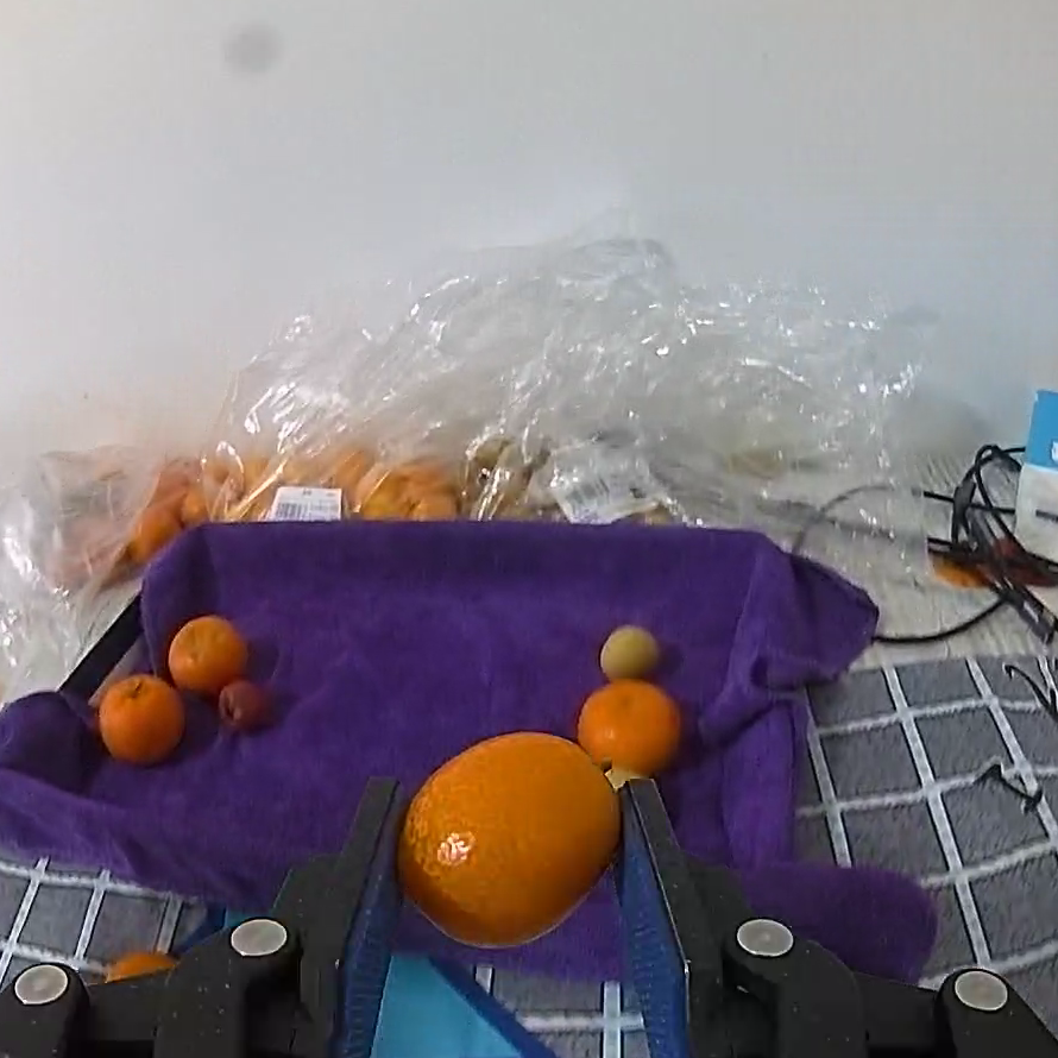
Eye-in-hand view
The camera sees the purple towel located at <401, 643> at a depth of 35.9 centimeters.
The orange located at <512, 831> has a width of 3.4 centimeters.
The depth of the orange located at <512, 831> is 10.2 centimeters.
